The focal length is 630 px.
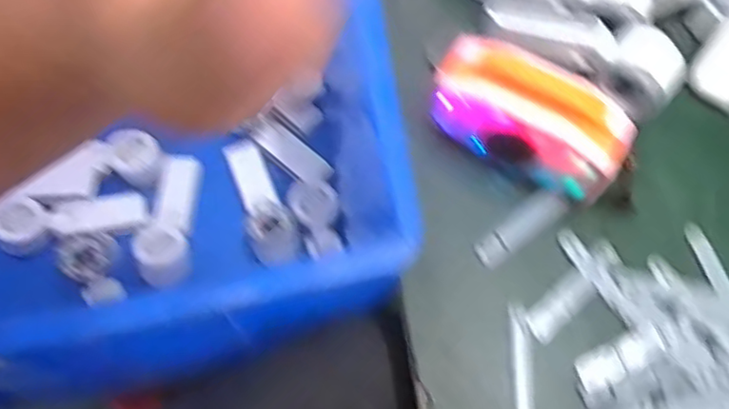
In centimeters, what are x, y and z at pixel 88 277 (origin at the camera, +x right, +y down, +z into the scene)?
(-32.0, 8.4, 72.7)

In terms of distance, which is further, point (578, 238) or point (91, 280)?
point (91, 280)

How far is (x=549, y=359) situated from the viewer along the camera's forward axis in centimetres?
48.9

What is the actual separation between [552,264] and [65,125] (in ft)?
1.265

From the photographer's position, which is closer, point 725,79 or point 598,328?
point 598,328

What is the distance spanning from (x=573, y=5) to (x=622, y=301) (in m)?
0.274

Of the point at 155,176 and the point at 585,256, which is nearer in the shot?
the point at 585,256

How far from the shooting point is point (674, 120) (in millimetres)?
553

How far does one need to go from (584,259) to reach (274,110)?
433mm

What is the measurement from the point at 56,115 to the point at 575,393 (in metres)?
0.411

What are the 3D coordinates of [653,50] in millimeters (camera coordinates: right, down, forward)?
(248, -132, 540)

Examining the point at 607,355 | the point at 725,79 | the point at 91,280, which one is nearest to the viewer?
the point at 607,355

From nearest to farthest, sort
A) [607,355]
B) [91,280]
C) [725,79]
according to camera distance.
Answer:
[607,355] → [725,79] → [91,280]

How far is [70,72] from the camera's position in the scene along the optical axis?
0.195 m

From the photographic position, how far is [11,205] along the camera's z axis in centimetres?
72.0

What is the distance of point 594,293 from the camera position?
0.501 m

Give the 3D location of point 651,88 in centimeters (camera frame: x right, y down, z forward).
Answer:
(24.3, -9.8, 53.1)

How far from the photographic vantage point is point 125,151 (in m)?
0.742

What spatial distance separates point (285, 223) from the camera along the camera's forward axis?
28.64 inches

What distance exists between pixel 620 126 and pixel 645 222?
0.101 m

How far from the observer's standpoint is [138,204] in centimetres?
77.0

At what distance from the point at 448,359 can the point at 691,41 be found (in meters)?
0.396

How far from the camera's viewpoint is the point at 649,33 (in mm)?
544
